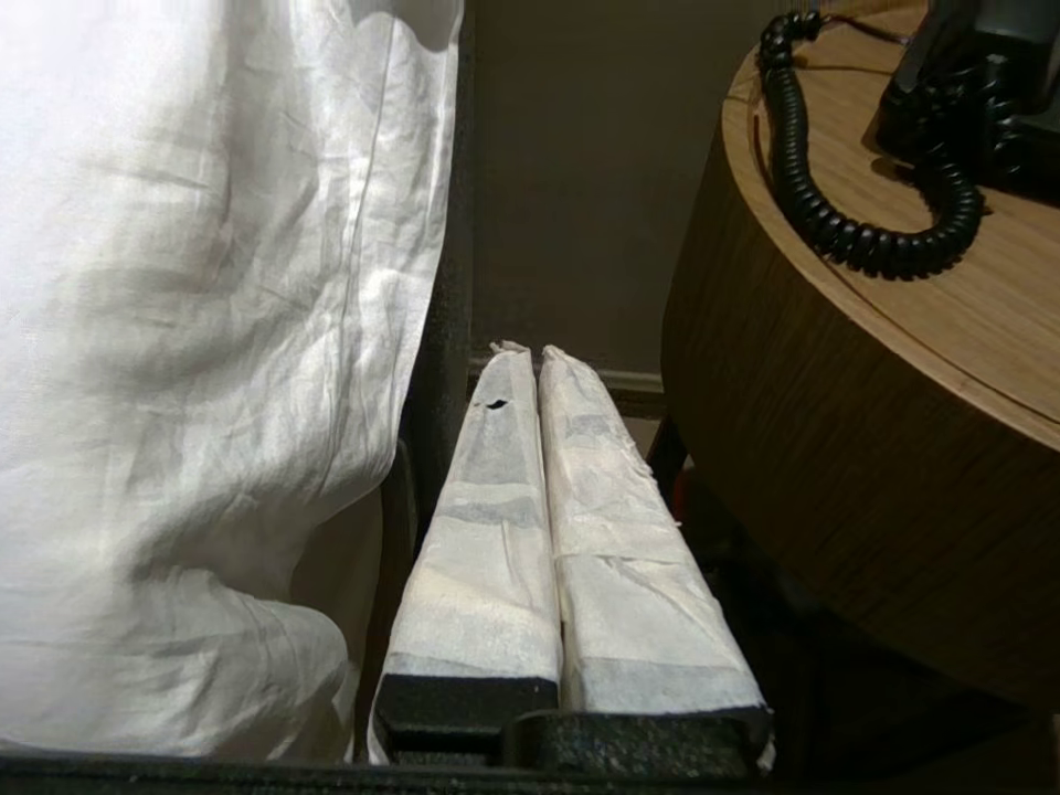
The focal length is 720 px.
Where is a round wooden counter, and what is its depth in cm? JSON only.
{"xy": [864, 464], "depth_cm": 29.2}
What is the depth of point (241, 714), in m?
0.216
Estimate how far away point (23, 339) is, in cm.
18.4
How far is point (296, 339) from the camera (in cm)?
26.7
